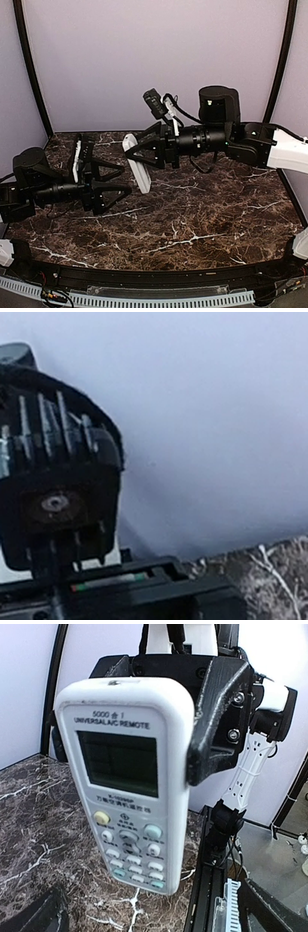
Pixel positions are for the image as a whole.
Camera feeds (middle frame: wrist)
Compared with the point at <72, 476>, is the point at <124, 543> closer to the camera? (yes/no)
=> no
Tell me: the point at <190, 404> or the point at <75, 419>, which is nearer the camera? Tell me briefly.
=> I'd say the point at <75, 419>.
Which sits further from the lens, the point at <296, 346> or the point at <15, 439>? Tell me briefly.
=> Farther: the point at <296, 346>
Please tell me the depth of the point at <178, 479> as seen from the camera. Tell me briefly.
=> I'd estimate 69.6 centimetres.
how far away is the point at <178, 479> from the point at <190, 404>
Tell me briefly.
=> I get 10.8 centimetres.
